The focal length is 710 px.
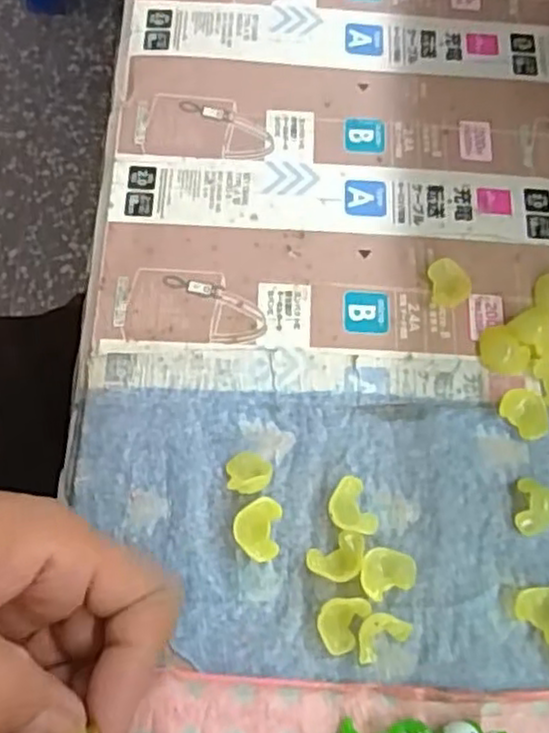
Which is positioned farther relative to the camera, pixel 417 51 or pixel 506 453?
pixel 417 51

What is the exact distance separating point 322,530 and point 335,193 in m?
0.161

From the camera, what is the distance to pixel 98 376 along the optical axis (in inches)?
12.01

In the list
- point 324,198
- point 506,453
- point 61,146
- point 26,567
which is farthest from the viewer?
point 61,146

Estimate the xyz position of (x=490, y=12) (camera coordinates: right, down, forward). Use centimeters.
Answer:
(11.7, -19.1, 38.7)

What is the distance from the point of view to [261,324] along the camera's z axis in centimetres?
31.5

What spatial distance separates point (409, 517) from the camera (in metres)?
0.286

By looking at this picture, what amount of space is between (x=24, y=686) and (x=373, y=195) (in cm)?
25.4

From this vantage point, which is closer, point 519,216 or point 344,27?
point 519,216

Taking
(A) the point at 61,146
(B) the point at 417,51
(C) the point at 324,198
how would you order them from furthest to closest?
1. (A) the point at 61,146
2. (B) the point at 417,51
3. (C) the point at 324,198

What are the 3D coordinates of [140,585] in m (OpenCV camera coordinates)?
(-0.042, 0.069, 0.221)

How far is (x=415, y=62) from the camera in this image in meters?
0.374

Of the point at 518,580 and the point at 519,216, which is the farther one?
the point at 519,216

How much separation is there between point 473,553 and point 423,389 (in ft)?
0.237

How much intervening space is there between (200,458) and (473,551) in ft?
0.387

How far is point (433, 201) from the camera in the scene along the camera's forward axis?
0.342 metres

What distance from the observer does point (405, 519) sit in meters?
0.286

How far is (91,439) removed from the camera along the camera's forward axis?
0.295 m

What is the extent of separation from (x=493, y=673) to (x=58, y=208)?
3.569 ft

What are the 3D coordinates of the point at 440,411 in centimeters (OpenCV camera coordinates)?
(7.2, 2.0, 30.4)

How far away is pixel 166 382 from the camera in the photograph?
30.5 centimetres

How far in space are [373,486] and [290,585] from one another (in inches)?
2.07

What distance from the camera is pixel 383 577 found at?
0.902ft
